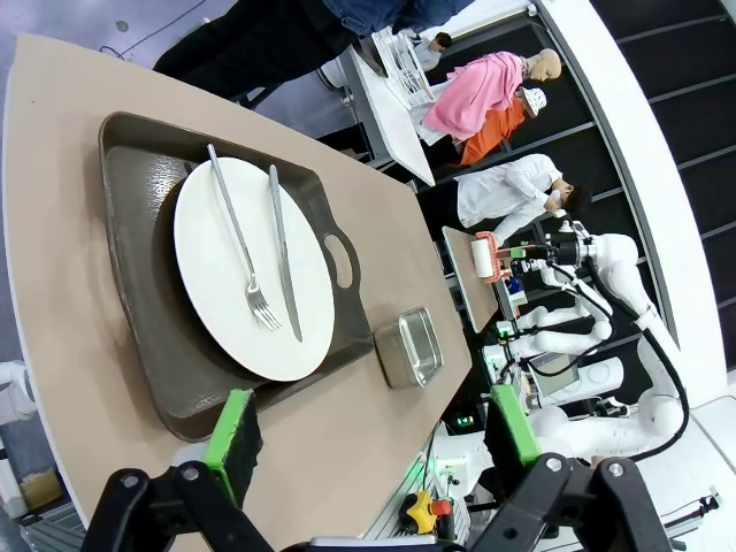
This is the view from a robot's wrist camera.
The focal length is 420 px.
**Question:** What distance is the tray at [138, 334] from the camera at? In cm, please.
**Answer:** 29.8 cm

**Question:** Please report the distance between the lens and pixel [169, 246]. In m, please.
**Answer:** 0.356 m

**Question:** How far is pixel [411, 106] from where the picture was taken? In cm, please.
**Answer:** 193.4 cm

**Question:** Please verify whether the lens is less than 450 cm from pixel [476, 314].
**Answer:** Yep

